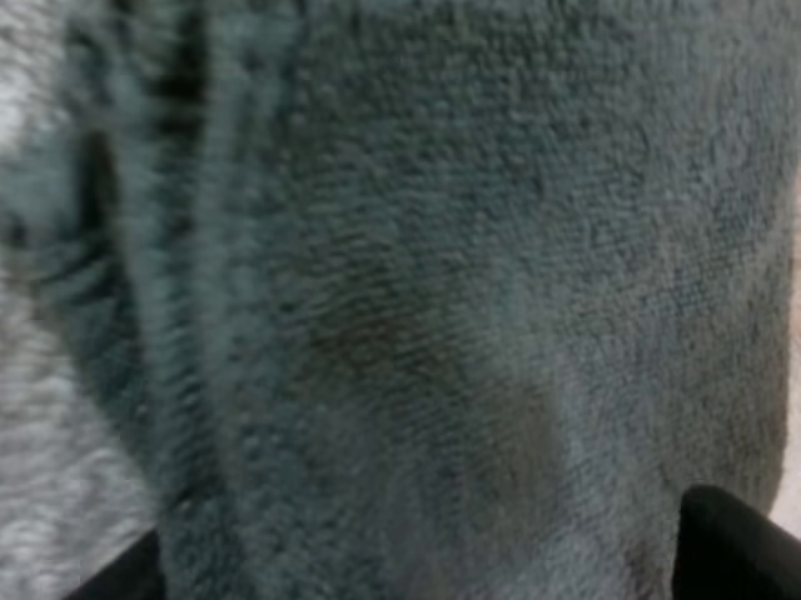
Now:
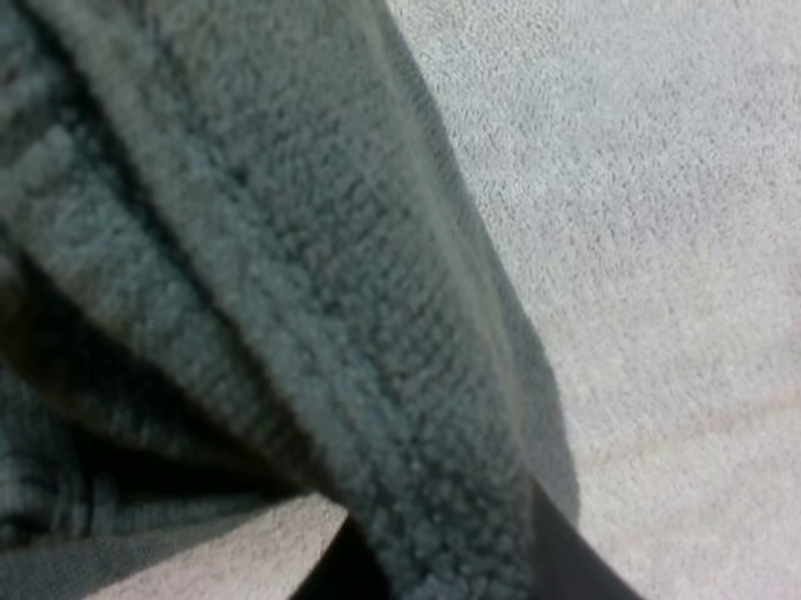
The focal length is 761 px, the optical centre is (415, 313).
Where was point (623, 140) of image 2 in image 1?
out of view
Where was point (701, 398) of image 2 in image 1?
out of view
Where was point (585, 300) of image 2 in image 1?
out of view
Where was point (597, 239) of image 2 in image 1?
out of view
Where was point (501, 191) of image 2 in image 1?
out of view
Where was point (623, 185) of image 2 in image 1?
out of view
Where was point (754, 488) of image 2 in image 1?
out of view
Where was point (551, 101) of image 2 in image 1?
out of view
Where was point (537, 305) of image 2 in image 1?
out of view
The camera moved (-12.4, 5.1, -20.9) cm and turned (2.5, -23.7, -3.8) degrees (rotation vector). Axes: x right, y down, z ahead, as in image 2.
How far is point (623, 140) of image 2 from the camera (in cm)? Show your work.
In image 1: out of view, so can't triangulate
Estimated depth ≈ 28.0 cm
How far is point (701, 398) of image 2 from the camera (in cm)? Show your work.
In image 1: out of view, so can't triangulate
Estimated depth ≈ 32.4 cm
